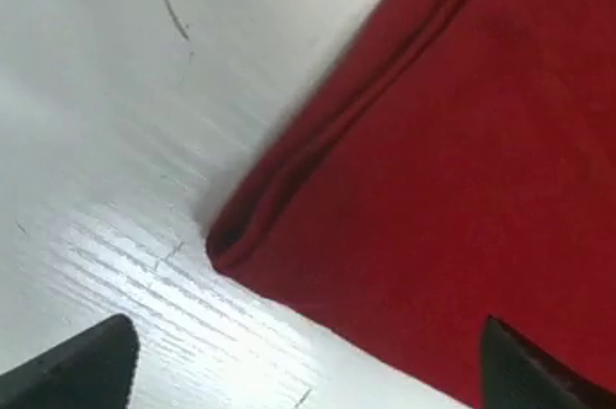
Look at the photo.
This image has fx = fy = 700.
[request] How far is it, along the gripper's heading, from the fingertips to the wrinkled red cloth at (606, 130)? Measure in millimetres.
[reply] 106 mm
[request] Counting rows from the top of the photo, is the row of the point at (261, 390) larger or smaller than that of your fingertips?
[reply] Larger
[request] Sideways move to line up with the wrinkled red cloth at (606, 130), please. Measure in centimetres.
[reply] Right by 10.2 cm
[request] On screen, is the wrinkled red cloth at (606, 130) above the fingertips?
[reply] Yes
